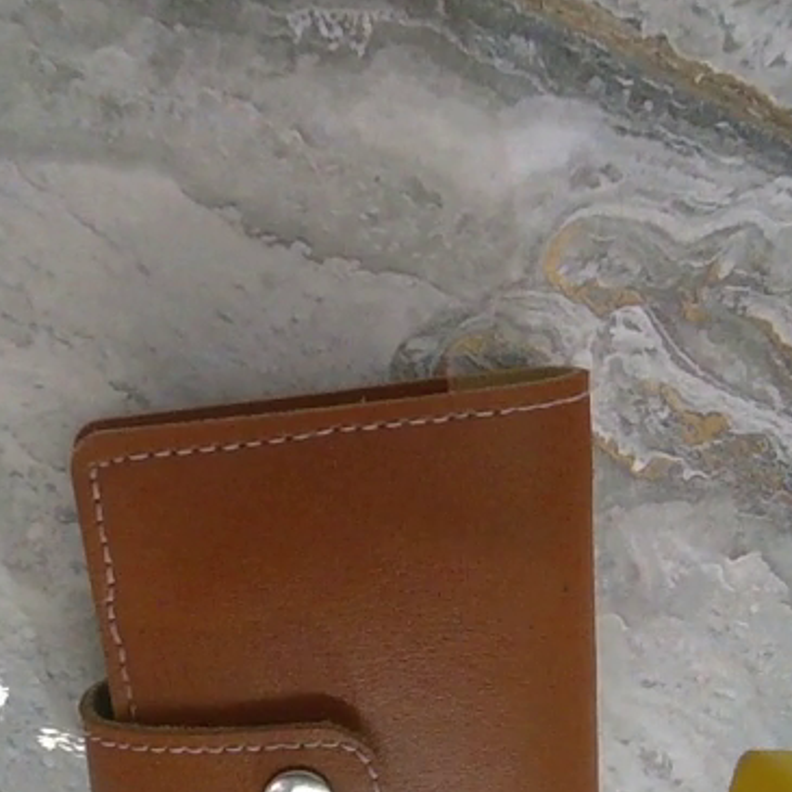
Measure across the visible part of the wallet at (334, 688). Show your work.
True span ~ 7.7 cm
Endpoints: (86, 694), (595, 682)
Span in the image = sqrt((595 - 86)**2 + (694 - 682)**2) = 509 px
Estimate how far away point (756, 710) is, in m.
0.152
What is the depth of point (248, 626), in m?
0.117
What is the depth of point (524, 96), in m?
0.125
